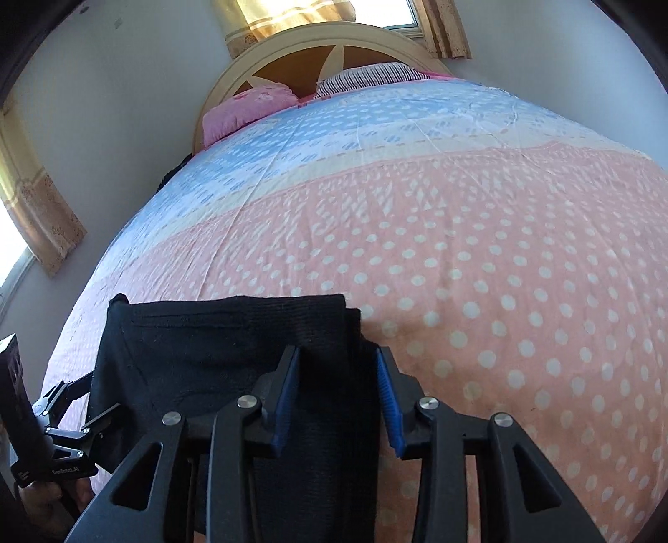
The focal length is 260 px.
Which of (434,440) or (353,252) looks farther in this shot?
(353,252)

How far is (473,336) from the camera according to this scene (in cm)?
12.3

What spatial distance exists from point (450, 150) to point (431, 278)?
25.3cm

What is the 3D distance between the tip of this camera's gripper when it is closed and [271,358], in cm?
3.8

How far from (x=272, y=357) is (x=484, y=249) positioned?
156mm

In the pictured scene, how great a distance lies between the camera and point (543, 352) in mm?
101

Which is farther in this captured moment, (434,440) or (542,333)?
(542,333)

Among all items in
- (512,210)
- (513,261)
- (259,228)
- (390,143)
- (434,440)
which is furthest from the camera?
(390,143)

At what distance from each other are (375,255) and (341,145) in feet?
1.064

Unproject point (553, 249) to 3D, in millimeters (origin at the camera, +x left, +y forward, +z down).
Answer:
(-159, 136, -28)

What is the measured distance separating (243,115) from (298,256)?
1.340 metres

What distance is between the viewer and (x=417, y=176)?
0.262 metres

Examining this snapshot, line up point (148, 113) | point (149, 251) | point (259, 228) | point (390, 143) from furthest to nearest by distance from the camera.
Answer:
1. point (148, 113)
2. point (149, 251)
3. point (390, 143)
4. point (259, 228)

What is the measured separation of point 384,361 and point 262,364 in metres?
0.074

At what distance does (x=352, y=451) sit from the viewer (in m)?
0.099

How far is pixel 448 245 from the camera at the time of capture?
17.3 centimetres

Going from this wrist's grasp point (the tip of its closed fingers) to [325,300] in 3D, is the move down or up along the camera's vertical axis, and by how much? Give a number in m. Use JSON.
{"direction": "up", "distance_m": 0.030}

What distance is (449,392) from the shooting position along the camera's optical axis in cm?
11.1

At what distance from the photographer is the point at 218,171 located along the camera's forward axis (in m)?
0.607

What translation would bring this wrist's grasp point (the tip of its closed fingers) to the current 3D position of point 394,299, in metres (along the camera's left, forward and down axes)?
(-0.035, 0.027, -0.029)

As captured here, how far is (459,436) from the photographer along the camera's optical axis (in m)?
0.057

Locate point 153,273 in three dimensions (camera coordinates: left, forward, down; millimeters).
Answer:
(298, 340, -22)

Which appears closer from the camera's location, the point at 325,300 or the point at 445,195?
the point at 325,300

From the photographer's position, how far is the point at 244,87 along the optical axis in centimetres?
127.6

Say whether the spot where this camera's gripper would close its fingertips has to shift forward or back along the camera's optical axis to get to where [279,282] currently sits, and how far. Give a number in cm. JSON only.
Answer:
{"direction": "forward", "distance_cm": 7.8}

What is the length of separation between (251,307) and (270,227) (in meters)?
0.175

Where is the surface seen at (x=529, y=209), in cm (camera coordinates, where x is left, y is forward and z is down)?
(-17.1, 17.3, -7.0)
